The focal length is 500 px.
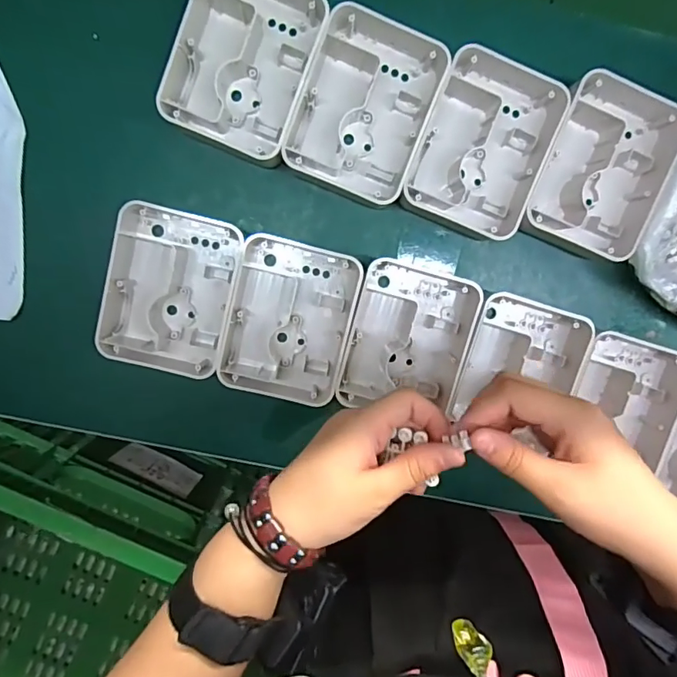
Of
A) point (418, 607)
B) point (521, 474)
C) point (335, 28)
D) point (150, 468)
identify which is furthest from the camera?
point (150, 468)

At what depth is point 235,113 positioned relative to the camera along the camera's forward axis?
40.2cm

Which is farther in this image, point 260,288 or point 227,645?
point 260,288

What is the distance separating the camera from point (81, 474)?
463 millimetres

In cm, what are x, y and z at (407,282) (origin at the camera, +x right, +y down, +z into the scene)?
(6.2, -5.0, 43.9)

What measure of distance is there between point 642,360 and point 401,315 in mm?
225

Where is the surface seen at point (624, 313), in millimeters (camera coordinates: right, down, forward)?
(263, -23, 454)

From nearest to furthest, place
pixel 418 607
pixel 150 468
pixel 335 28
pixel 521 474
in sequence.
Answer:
pixel 521 474 → pixel 418 607 → pixel 335 28 → pixel 150 468

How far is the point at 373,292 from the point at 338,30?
0.211m

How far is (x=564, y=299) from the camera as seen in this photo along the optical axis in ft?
1.471

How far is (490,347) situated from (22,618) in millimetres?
885

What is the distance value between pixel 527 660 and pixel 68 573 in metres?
0.773

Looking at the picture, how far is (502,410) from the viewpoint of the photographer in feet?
0.848

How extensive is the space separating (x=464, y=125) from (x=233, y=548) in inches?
14.37

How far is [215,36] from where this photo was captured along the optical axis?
39.7cm

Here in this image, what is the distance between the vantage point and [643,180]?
1.367 ft

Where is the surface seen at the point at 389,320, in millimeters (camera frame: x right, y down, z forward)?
(45, -16, 442)

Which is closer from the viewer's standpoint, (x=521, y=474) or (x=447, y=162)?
(x=521, y=474)

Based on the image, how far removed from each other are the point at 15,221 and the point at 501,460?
1.373 ft

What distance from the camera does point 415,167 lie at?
0.416 metres

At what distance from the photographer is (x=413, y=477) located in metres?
0.262

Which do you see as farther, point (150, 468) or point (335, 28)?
point (150, 468)

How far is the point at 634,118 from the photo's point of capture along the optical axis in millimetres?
411
